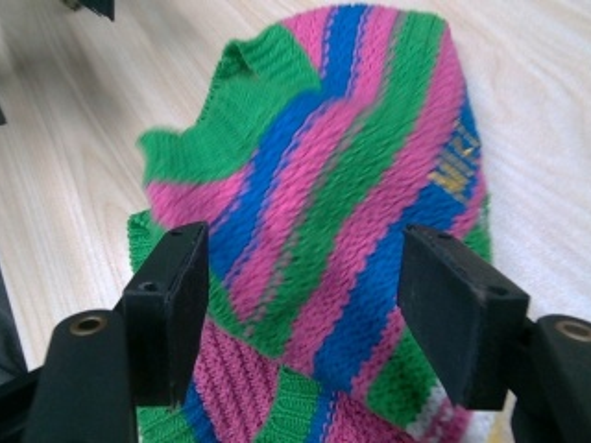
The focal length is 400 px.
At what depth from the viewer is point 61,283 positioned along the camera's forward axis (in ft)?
0.624

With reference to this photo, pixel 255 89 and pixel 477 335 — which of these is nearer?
pixel 477 335

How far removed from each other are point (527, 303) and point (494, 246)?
89mm

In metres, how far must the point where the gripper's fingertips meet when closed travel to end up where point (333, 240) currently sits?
0.030

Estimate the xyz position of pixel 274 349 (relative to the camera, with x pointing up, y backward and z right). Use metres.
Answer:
(-0.044, -0.138, -0.008)

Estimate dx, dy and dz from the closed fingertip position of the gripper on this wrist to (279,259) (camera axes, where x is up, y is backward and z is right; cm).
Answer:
(-0.4, -2.4, -0.6)

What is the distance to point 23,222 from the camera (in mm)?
212

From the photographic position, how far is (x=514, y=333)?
70 mm

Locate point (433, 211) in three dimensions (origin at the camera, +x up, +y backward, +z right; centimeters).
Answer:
(0.3, -13.2, 4.4)

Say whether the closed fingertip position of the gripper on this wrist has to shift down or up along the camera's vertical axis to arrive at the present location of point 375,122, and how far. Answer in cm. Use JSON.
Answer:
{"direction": "up", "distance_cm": 4.5}

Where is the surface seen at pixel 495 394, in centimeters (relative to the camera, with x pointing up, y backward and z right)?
(-3.1, -7.3, 3.5)

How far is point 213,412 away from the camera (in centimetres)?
14.1

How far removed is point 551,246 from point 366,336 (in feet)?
0.242

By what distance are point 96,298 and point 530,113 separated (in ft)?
0.670

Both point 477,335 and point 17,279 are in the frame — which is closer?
point 477,335

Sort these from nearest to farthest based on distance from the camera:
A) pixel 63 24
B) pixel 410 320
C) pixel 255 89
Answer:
1. pixel 410 320
2. pixel 255 89
3. pixel 63 24

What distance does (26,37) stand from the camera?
0.280 meters

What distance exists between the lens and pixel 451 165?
0.485 ft

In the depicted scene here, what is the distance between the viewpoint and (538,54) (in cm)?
17.5

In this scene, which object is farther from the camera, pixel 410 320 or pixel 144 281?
pixel 410 320

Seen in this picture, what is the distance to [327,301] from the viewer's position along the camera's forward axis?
0.137 metres

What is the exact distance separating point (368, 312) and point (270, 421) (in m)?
0.053

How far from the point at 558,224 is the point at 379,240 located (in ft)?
0.218

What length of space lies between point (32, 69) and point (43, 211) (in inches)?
4.76

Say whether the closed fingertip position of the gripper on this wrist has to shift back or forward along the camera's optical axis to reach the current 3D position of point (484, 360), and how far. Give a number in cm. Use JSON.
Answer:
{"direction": "back", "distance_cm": 4.1}

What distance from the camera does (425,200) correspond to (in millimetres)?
135

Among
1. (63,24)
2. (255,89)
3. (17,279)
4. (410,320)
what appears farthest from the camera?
(63,24)
